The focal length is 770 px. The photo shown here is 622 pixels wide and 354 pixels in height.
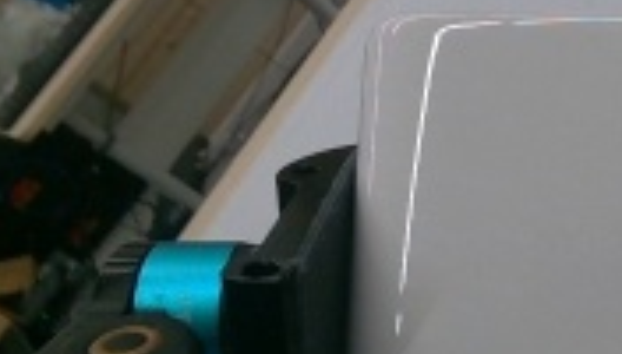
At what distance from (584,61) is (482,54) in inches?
0.45

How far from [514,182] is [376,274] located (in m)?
0.02

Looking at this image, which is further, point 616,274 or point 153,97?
point 153,97

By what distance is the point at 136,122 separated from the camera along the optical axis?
1.86 meters

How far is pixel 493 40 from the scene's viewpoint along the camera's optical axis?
85 millimetres

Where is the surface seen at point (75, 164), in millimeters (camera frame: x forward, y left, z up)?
(2598, 705, 37)

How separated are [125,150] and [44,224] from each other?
96.7cm

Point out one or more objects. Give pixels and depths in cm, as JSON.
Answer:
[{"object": "charger", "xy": [553, 224], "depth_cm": 7.4}]

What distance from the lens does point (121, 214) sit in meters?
2.68

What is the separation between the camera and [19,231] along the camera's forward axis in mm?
2620

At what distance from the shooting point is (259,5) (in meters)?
1.94

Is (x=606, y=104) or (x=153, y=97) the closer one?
(x=606, y=104)

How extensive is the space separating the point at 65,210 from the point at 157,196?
29.8 centimetres

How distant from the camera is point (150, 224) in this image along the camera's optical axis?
8.276ft

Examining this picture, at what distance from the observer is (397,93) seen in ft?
0.28

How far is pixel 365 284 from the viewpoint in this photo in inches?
3.05

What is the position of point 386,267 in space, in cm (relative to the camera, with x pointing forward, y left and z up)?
(7.7, -0.8, -0.9)

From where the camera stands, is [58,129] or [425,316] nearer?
[425,316]
